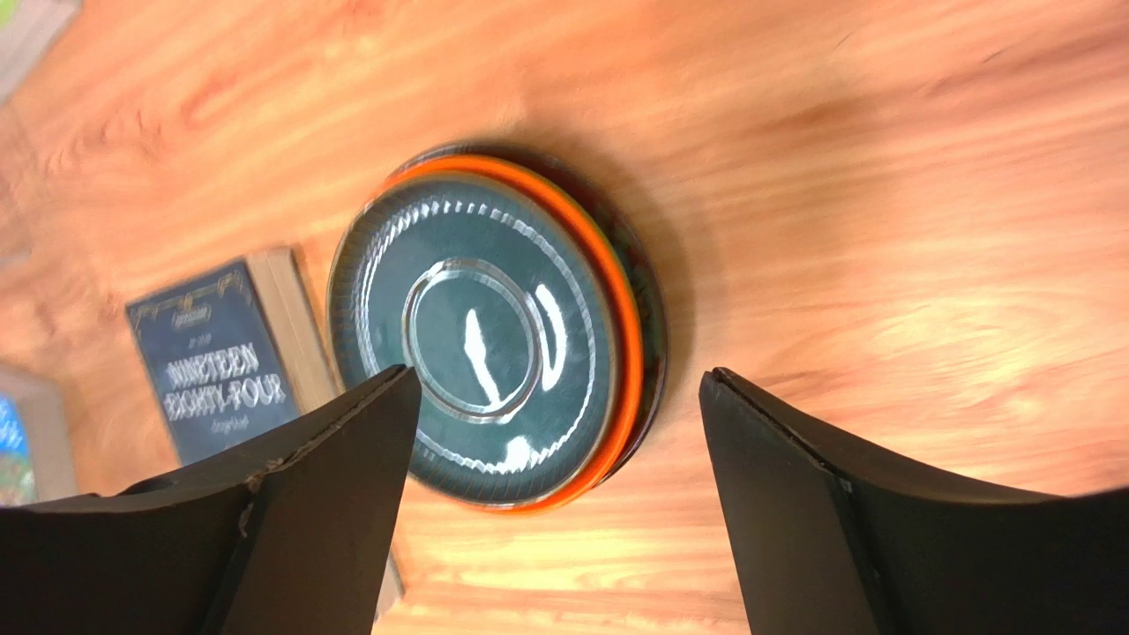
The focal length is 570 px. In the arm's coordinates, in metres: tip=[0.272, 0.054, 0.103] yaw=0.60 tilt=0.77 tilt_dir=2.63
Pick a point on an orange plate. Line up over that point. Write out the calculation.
Orange plate: at (483, 166)
Spot straight below the gripper: (618, 336)
Error right in the picture ≈ -0.055 m
Error up in the picture ≈ 0.059 m
Picture right, in the arm's axes = (cos(yaw), sin(yaw)) = (cos(0.60), sin(0.60)) = (0.825, 0.565)
Picture up, in the arm's axes = (-sin(yaw), cos(yaw)) = (-0.565, 0.825)
Move = error right × picture right + error up × picture up = -0.055 × (0.825, 0.565) + 0.059 × (-0.565, 0.825) = (-0.079, 0.018) m
Target = tip + move = (0.272, 0.054) + (-0.079, 0.018) = (0.193, 0.072) m
Distance to move = √((-0.079)² + 0.018²) = 0.081 m
Lined up to begin with (within 0.02 m)? 0.081 ≥ 0.02, so no
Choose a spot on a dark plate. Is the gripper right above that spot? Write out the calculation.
Dark plate: at (468, 292)
Spot straight below the gripper: (618, 336)
Error right in the picture ≈ -0.061 m
Error up in the picture ≈ 0.012 m
Picture right, in the arm's axes = (cos(yaw), sin(yaw)) = (cos(0.60), sin(0.60)) = (0.825, 0.565)
Picture up, in the arm's axes = (-sin(yaw), cos(yaw)) = (-0.565, 0.825)
Move = error right × picture right + error up × picture up = -0.061 × (0.825, 0.565) + 0.012 × (-0.565, 0.825) = (-0.057, -0.025) m
Target = tip + move = (0.272, 0.054) + (-0.057, -0.025) = (0.215, 0.029) m
Distance to move = √((-0.057)² + (-0.025)²) = 0.062 m
Lined up (within 0.02 m)? 0.062 ≥ 0.02, so no
